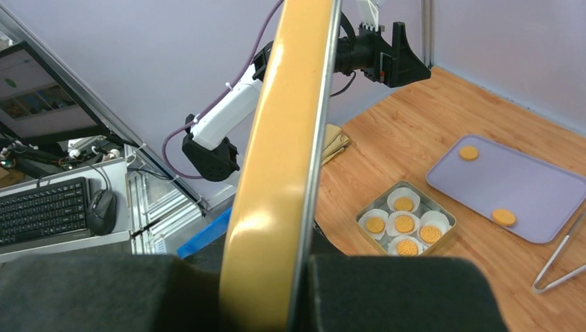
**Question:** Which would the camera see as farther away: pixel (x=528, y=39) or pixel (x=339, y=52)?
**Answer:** Pixel (x=528, y=39).

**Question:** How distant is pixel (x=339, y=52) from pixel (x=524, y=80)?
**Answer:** 70.6 centimetres.

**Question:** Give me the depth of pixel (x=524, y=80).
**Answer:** 85.6 centimetres.

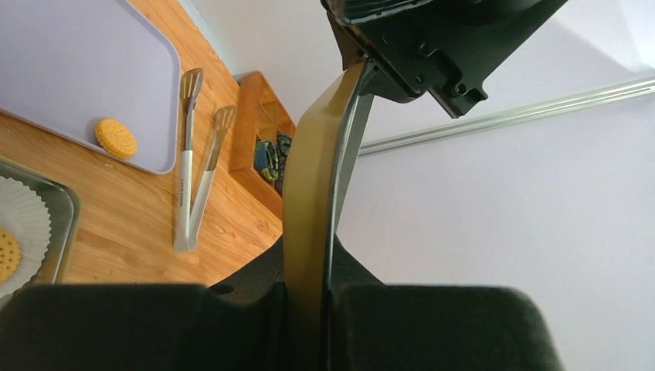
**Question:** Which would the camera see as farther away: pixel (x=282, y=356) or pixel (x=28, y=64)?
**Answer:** Pixel (x=28, y=64).

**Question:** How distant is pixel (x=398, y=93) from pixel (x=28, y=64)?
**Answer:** 35.3 centimetres.

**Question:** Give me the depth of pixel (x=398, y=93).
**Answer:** 15.1 centimetres.

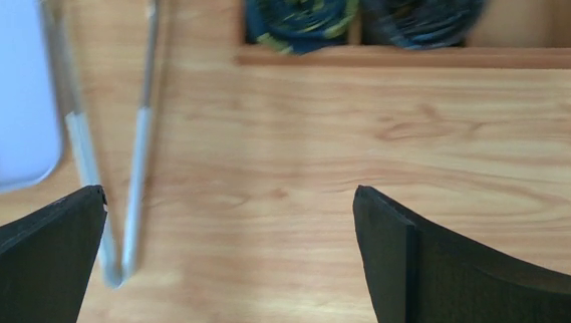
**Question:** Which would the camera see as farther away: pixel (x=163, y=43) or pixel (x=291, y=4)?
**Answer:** Pixel (x=163, y=43).

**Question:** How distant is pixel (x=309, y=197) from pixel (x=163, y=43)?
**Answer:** 18.0 centimetres.

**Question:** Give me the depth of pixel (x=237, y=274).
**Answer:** 36.4 centimetres.

